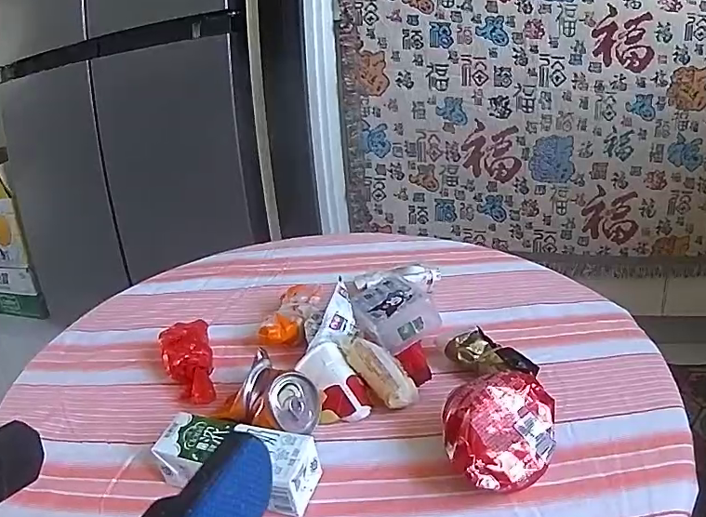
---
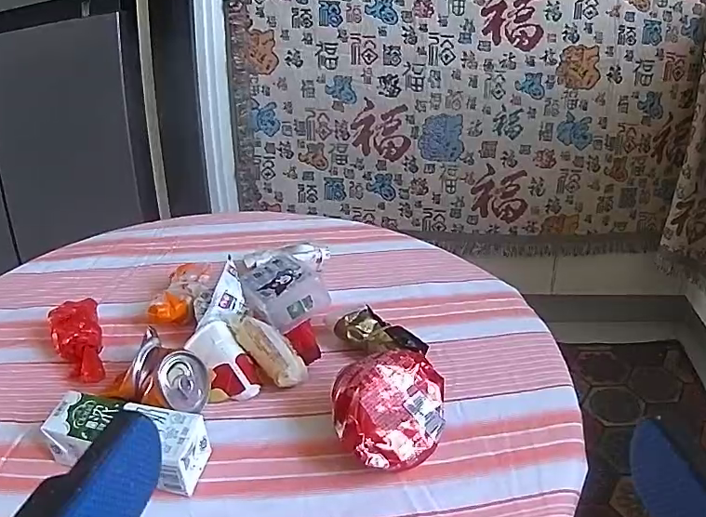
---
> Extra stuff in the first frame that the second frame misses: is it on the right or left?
Left.
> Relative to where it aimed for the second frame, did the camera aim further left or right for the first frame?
Left.
